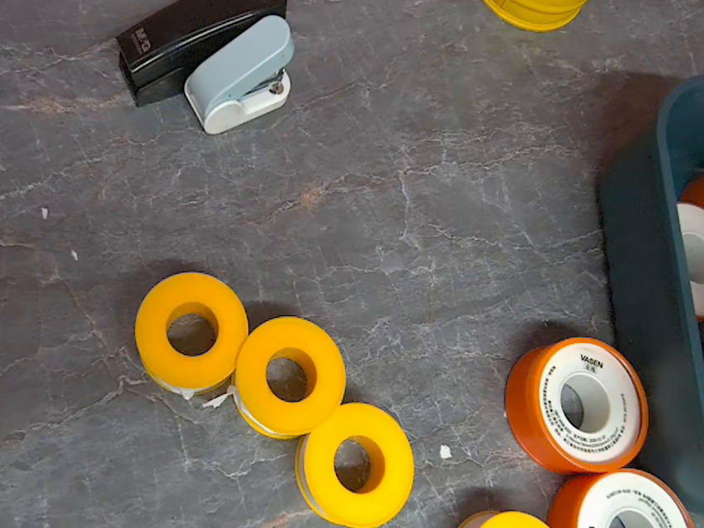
How far is the spot at (69,332) from where the picture was taken? Reply in plain English.
0.277 m or so.
How far is the spot at (518,172) from where the picture was taken? Reply in plain English.
0.399 m or so.
How far is the spot at (576,373) from where the picture was taken? Reply in plain English.
0.336 m or so.
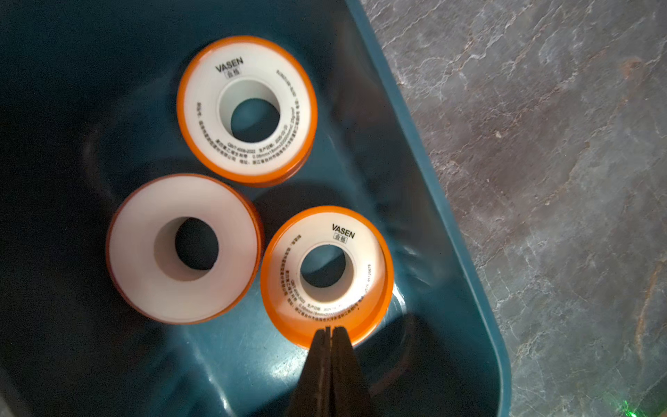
How far is the spot at (348,43) from where the picture was taken? Reply in plain English.
0.099 m or so.
How far is the spot at (246,319) from where the picture was taken? Reply in plain English.
0.147 m or so.
How far is the spot at (208,157) from where the picture was taken? Reply in plain English.
0.118 m or so.
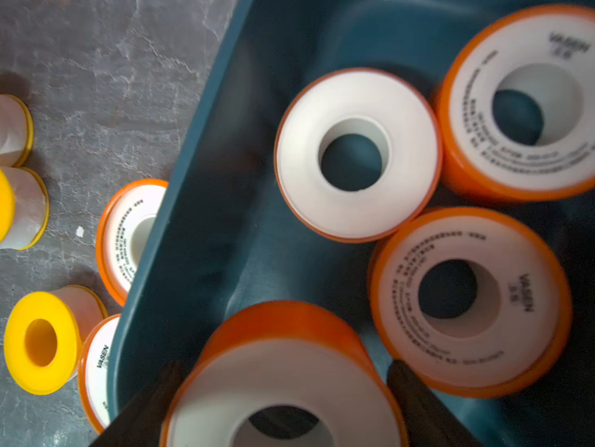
How far is the spot at (12,90) from where the picture was taken? Reply in plain English.
0.194 m or so.
How far is the spot at (175,128) from where the picture was taken? Reply in plain English.
0.170 m or so.
How far is the spot at (349,263) from where the picture was taken? Reply in plain English.
0.146 m or so.
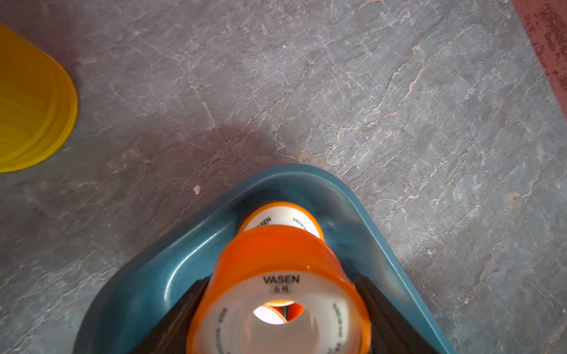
How far is the spot at (450,78) from where the picture was taken? Reply in plain English.
0.231 m or so.
How far is the spot at (459,213) from where the picture was taken? Reply in plain English.
0.216 m or so.
How far is the spot at (213,87) from where the picture was taken? Reply in plain English.
0.176 m or so.
